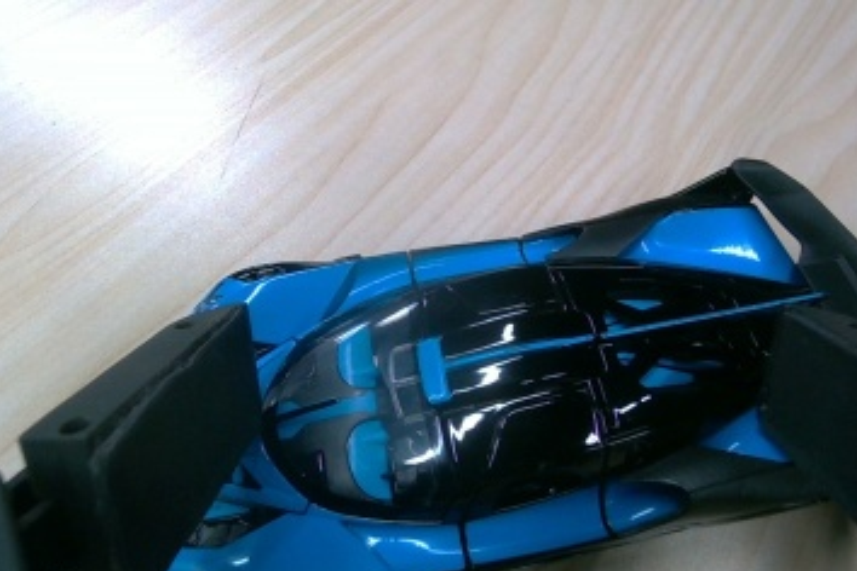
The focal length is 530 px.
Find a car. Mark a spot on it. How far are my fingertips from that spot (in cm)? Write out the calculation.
Where the fingertips would meet: at (500, 325), depth: about 11.4 cm
Car: at (509, 381), depth: about 8.8 cm
Forward = object depth - fingertip depth = 8.8 - 11.4 = -2.6 cm
Right of the fingertips: about -0.1 cm
Down from the fingertips: about 0.8 cm
Straight-line distance = sqrt(forward^2 + right^2 + down^2) = sqrt((-2.6)^2 + (-0.1)^2 + 0.8^2) = 2.7 cm
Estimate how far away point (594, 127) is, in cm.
16.7
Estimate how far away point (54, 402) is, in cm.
12.0
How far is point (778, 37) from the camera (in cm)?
19.2
